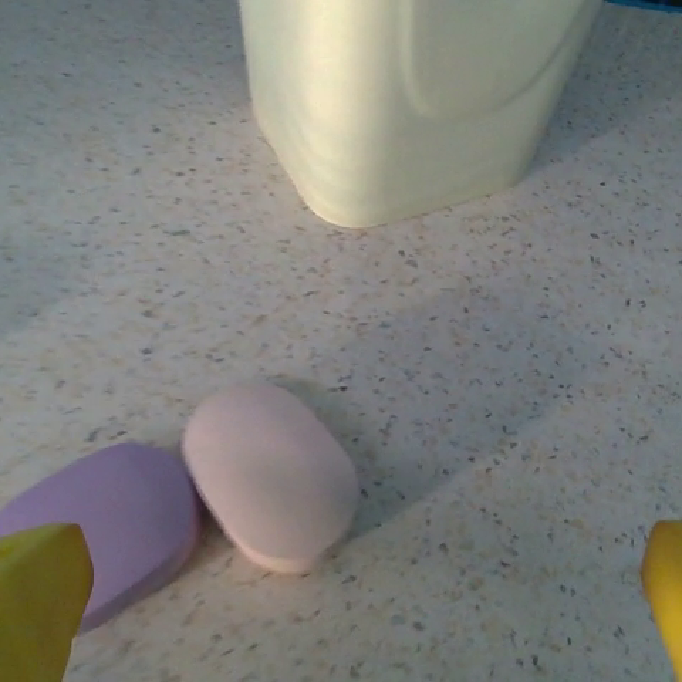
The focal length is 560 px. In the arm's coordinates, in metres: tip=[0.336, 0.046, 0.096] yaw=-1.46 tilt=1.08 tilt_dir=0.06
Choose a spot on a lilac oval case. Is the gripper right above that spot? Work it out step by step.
Lilac oval case: pixel (132, 500)
Going straight down, the gripper lands at: (340, 632)
Error right in the picture ≈ -0.058 m
Error up in the picture ≈ 0.029 m
Picture right, in the arm's axes = (cos(yaw), sin(yaw)) = (cos(-1.46), sin(-1.46)) = (0.111, -0.994)
Picture up, in the arm's axes = (-sin(yaw), cos(yaw)) = (0.994, 0.111)
Move = error right * picture right + error up * picture up = -0.058 * (0.111, -0.994) + 0.029 * (0.994, 0.111) = (0.022, 0.061) m
New position = tip + move = (0.336, 0.046) + (0.022, 0.061) = (0.358, 0.107) m
Distance to move = sqrt(0.022^2 + 0.061^2) = 0.065 m
Lined up (within 0.02 m)? 0.065 >= 0.02, so no
